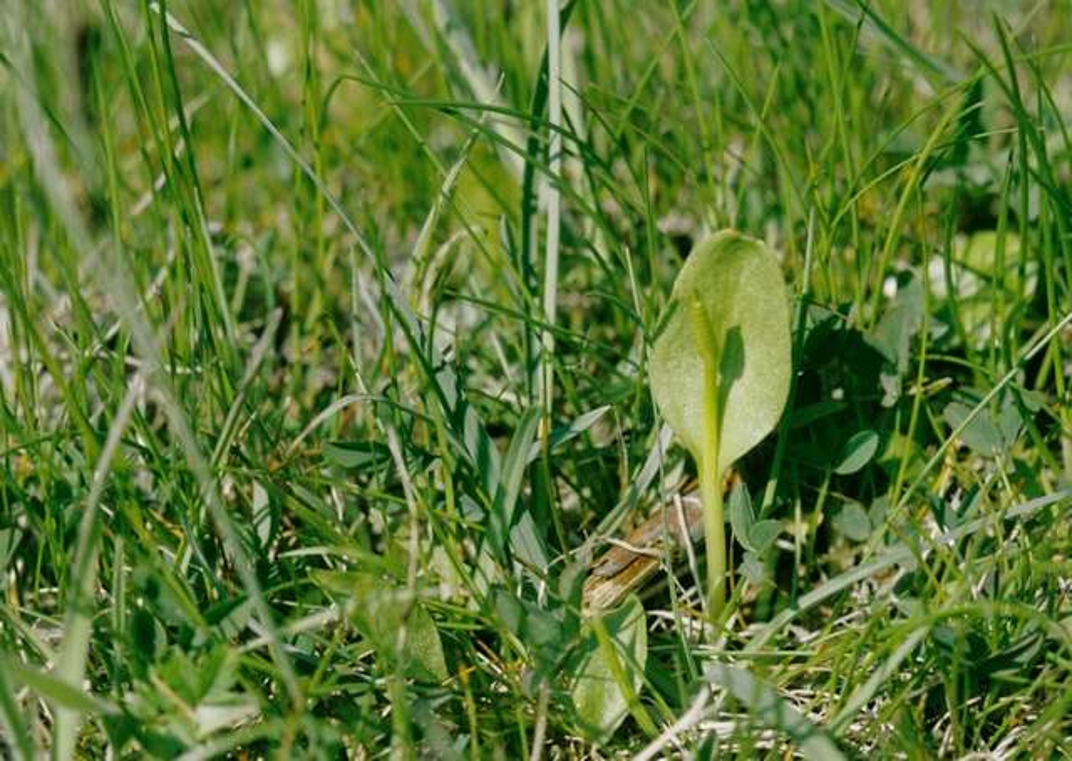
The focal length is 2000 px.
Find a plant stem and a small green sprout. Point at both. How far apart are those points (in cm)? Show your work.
Plant stem: at (711, 461), depth ≈ 51.4 cm
Small green sprout: at (722, 367), depth ≈ 51.3 cm
Gap across the image ≈ 2.4 cm
Depth gap = 51.4 - 51.3 = 0.1 cm
Straight-line distance = √(gap across the image² + depth gap²) = √(2.4² + 0.1²) = 2.4 cm
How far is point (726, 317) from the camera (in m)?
0.506
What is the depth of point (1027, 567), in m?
0.502
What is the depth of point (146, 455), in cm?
53.0
